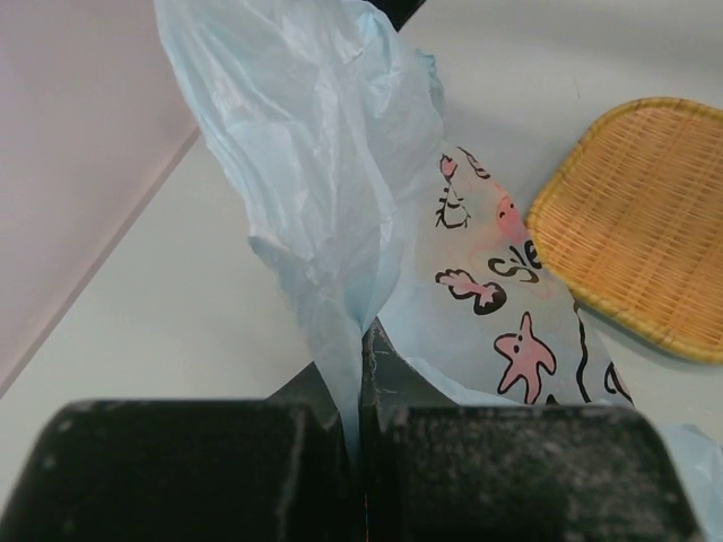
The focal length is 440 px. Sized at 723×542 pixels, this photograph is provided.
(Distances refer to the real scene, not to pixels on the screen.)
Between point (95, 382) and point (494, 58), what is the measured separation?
551mm

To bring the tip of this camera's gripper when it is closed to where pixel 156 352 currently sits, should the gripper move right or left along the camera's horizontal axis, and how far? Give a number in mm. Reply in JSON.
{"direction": "left", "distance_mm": 216}

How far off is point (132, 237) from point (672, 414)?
0.567 m

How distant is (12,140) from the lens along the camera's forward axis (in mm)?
427

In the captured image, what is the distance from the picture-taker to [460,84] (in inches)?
18.55

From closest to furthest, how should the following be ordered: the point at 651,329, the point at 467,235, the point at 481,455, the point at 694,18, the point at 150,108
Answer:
1. the point at 481,455
2. the point at 651,329
3. the point at 467,235
4. the point at 694,18
5. the point at 150,108

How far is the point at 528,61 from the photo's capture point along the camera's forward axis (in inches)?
17.99

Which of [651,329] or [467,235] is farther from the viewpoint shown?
[467,235]

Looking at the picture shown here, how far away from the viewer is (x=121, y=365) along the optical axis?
1.529ft

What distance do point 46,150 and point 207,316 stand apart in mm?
240

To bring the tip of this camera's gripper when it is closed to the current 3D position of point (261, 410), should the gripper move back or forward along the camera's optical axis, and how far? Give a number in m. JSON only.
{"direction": "back", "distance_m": 0.115}

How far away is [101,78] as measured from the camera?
466 mm

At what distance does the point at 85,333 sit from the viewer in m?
0.498

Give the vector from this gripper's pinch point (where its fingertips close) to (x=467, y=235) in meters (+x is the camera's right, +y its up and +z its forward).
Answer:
(0.090, 0.051, 0.231)

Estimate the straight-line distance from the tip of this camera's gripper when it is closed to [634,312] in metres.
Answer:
0.268

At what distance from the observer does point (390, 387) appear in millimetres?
88

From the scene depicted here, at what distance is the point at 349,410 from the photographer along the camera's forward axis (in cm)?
7.8

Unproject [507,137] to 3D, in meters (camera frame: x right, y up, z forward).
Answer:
(0.140, 0.135, 0.431)

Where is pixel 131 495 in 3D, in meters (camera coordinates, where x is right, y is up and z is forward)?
(-0.016, -0.016, 0.031)

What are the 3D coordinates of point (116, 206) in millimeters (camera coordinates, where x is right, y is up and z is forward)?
(-306, 85, 540)

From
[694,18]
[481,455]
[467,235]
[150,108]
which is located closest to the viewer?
[481,455]

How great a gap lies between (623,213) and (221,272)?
0.387 m

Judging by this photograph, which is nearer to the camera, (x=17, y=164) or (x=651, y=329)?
(x=651, y=329)

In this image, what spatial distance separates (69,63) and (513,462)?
55.6 centimetres

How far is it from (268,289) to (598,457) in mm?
431

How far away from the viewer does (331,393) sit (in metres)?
0.086

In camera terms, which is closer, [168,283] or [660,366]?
[660,366]
